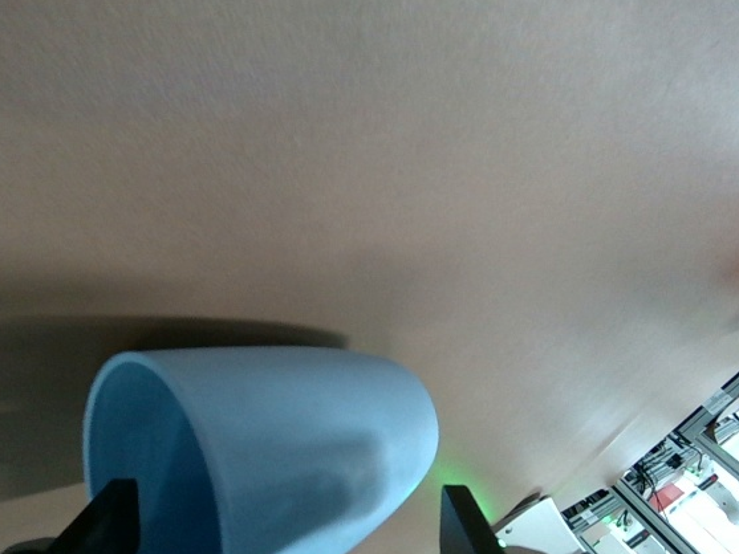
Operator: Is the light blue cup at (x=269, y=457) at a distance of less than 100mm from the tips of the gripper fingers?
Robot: yes
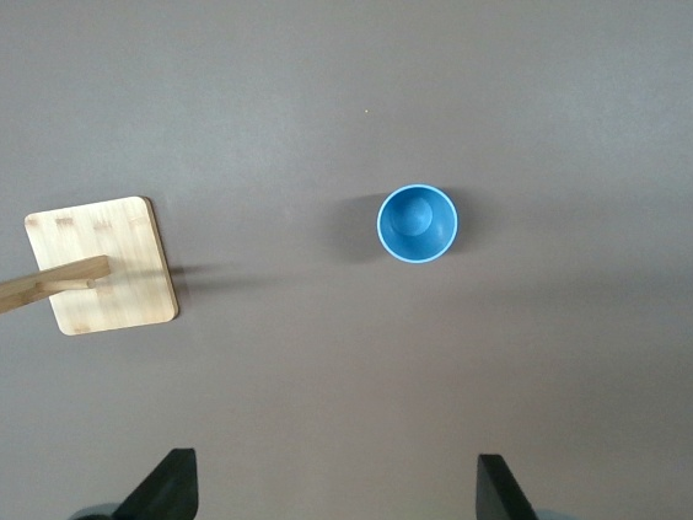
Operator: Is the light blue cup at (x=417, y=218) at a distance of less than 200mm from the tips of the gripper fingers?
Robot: no
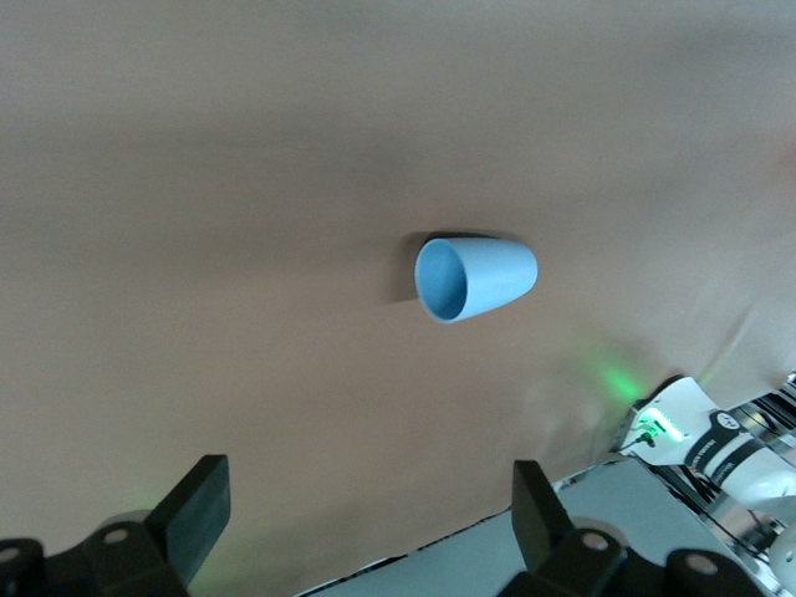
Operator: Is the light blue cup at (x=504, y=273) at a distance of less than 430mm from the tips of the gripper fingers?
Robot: yes
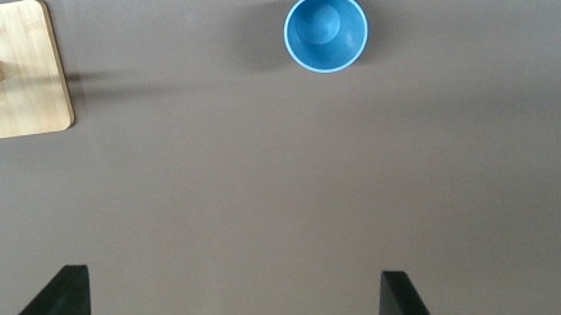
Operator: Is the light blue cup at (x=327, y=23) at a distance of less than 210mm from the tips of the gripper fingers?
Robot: no
